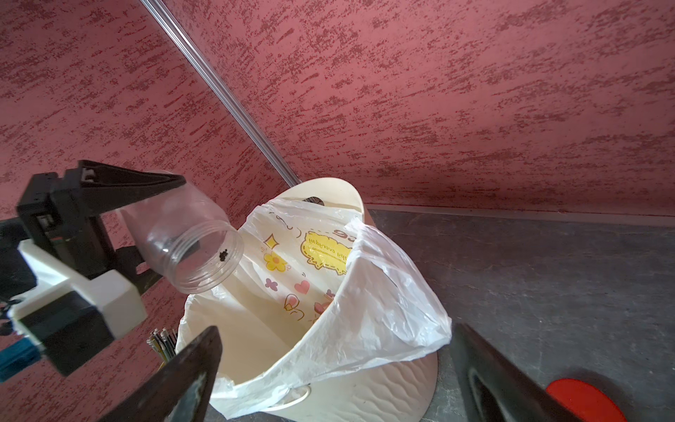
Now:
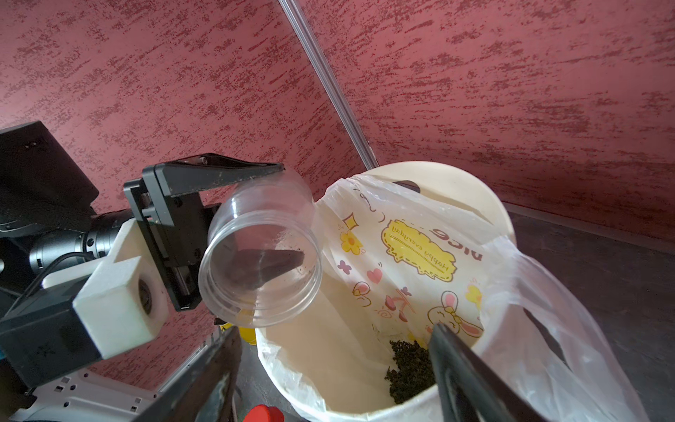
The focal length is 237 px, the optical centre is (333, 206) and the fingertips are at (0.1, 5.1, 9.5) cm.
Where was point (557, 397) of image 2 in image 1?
[408, 322]
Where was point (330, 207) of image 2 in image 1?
[250, 233]
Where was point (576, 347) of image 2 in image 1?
[400, 277]
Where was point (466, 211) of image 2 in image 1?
[351, 209]
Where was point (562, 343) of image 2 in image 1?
[391, 276]
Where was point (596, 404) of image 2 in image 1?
[425, 314]
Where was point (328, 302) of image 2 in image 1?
[264, 325]
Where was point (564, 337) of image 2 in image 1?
[391, 271]
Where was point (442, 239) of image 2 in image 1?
[343, 238]
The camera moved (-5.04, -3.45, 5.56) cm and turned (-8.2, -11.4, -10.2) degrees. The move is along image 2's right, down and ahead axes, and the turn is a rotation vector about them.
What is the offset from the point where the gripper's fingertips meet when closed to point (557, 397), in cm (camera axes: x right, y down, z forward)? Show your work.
Match in image 1: (408, 322)
Lens distortion: small
With the camera's turn undone = (408, 322) rotated by (8.2, 11.4, 10.2) degrees = (437, 305)
Disparity in x = 437 − 557 = -120 px
Pixels from centre = 437 − 333 = 104 px
Depth = (focal length × move right − pixels from centre × move ahead) ÷ disparity = (237 × (-5.04) − 104 × 5.56) ÷ (-120) = (-1194.48 − 578.24) ÷ (-120) = -1772.72 ÷ (-120) = 14.8 cm
Right of the camera ≈ 14.0 cm
Down from the camera ≈ 11.2 cm
Offset = (right, down, depth) − fingertips = (14.0, 11.2, 14.8) − (0.1, 5.1, 9.5) = (13.9, 6.1, 5.3) cm
If I closed now, would that point be between the fingertips? no
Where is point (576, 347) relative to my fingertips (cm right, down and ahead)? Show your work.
Match in image 1: (400, 277)
Lens distortion: small
With the camera's turn undone = (400, 277) rotated by (8.2, 11.4, 10.2) degrees = (439, 260)
Disparity in x = 439 − 576 = -137 px
Pixels from centre = 439 − 333 = 106 px
Depth = (focal length × move right − pixels from centre × move ahead) ÷ disparity = (237 × (-5.04) − 106 × 5.56) ÷ (-137) = (-1194.48 − 589.36) ÷ (-137) = -1783.84 ÷ (-137) = 13.0 cm
Right of the camera ≈ 13.4 cm
Down from the camera ≈ 7.3 cm
Offset = (right, down, depth) − fingertips = (13.4, 7.3, 13.0) − (0.1, 5.1, 9.5) = (13.3, 2.2, 3.5) cm
If I closed now, would that point be between the fingertips? no
